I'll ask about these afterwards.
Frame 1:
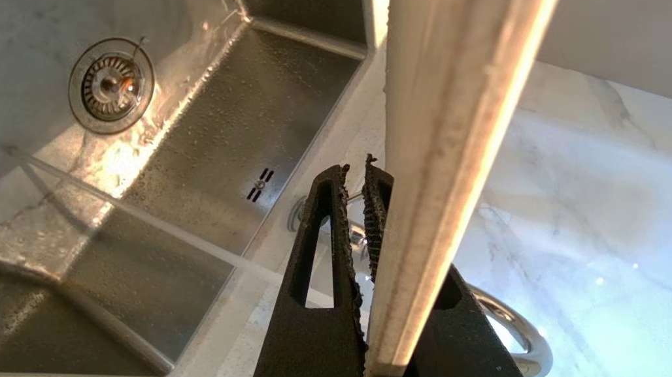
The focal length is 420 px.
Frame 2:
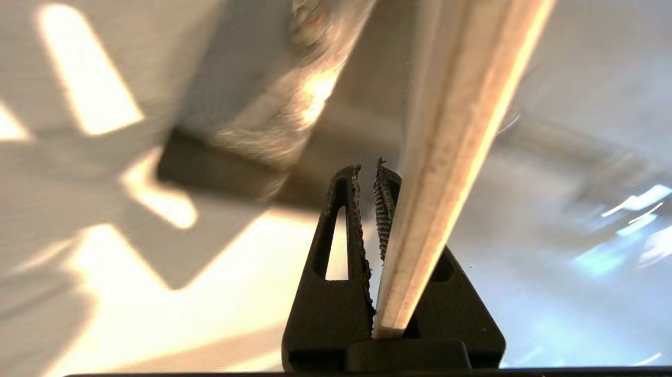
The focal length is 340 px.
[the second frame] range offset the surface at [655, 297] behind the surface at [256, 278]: 0.088 meters.
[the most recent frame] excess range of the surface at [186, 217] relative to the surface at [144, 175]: 0.040 meters.
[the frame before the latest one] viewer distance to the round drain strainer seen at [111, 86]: 0.465 meters.
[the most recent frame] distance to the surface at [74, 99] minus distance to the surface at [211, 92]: -0.057 meters.
